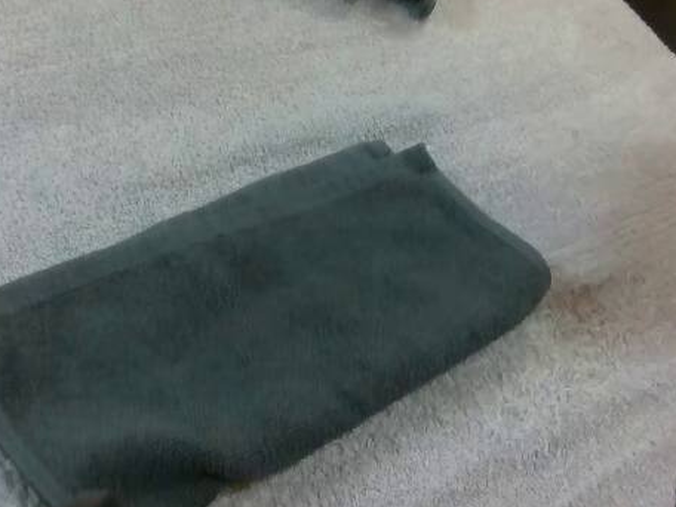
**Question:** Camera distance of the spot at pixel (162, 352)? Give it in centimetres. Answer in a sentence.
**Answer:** The spot at pixel (162, 352) is at a depth of 34.8 centimetres.

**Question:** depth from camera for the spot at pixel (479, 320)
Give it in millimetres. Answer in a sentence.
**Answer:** The distance between the lens and the spot at pixel (479, 320) is 409 millimetres.

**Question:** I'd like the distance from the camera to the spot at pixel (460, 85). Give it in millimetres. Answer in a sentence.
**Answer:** Seen from the camera, the spot at pixel (460, 85) lies at a depth of 533 millimetres.

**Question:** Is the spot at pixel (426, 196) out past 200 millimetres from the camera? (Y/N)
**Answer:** Y

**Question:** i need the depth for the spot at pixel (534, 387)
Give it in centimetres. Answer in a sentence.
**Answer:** From the lens, the spot at pixel (534, 387) is about 41.1 centimetres away.

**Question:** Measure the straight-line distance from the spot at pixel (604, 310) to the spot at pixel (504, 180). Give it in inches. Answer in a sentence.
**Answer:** Taking depth into account, the spot at pixel (604, 310) and the spot at pixel (504, 180) are 3.6 inches apart.

